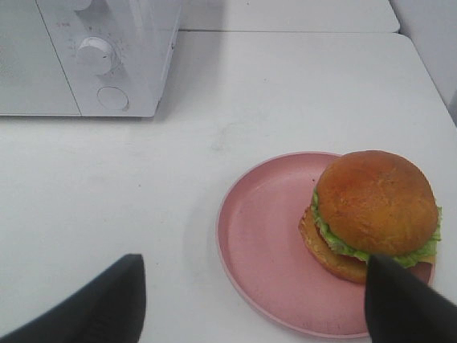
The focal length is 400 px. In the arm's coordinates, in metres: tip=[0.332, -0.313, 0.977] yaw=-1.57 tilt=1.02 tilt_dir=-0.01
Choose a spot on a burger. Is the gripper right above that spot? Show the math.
Burger: at (374, 213)
Spot straight below the gripper: below the picture
Gap right in the picture ≈ 0.097 m
Gap up in the picture ≈ 0.118 m
Picture right, in the arm's axes = (cos(yaw), sin(yaw)) = (cos(-1.57), sin(-1.57)) = (0.001, -1.000)
Picture up, in the arm's axes = (-sin(yaw), cos(yaw)) = (1.000, 0.001)
Move = gap right · picture right + gap up · picture up = 0.097 · (0.001, -1.000) + 0.118 · (1.000, 0.001) = (0.118, -0.097) m
New position = tip + move = (0.332, -0.313) + (0.118, -0.097) = (0.450, -0.410) m
Distance to move = √(0.118² + (-0.097)²) = 0.153 m
Lined up (within 0.02 m)? 0.153 ≥ 0.02, so no
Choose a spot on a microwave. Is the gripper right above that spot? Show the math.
Microwave: at (88, 56)
Spot straight below the gripper: below the picture
Gap right in the picture ≈ -0.172 m
Gap up in the picture ≈ 0.321 m
Picture right, in the arm's axes = (cos(yaw), sin(yaw)) = (cos(-1.57), sin(-1.57)) = (0.001, -1.000)
Picture up, in the arm's axes = (-sin(yaw), cos(yaw)) = (1.000, 0.001)
Move = gap right · picture right + gap up · picture up = -0.172 · (0.001, -1.000) + 0.321 · (1.000, 0.001) = (0.321, 0.172) m
New position = tip + move = (0.332, -0.313) + (0.321, 0.172) = (0.653, -0.141) m
Distance to move = √(0.321² + 0.172²) = 0.364 m
Lined up (within 0.02 m)? 0.364 ≥ 0.02, so no
